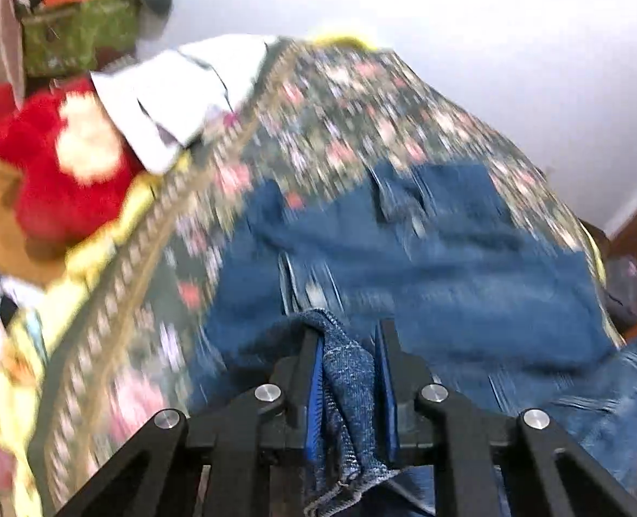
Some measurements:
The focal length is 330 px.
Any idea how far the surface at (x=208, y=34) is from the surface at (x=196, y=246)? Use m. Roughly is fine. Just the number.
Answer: 1.42
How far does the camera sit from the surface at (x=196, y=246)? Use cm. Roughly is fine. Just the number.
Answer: 30
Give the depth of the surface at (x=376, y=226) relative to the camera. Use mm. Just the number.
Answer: 396
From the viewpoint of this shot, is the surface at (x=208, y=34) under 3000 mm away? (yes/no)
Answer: yes
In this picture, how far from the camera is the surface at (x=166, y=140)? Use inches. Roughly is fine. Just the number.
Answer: 17
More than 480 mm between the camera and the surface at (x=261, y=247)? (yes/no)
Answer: no
